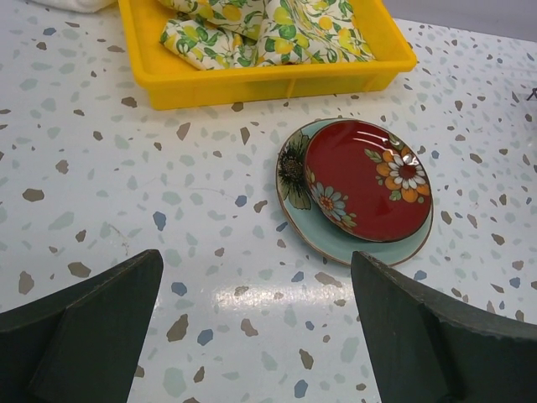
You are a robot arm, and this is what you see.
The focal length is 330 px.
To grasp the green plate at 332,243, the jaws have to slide right.
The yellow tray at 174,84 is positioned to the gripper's left.
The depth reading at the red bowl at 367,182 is 0.38 metres.
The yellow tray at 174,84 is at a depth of 0.34 metres.
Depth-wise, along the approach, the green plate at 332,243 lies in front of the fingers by 0.12 metres.
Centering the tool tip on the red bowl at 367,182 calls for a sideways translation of 0.12 metres to the right.
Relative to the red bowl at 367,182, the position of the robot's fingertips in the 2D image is lower.
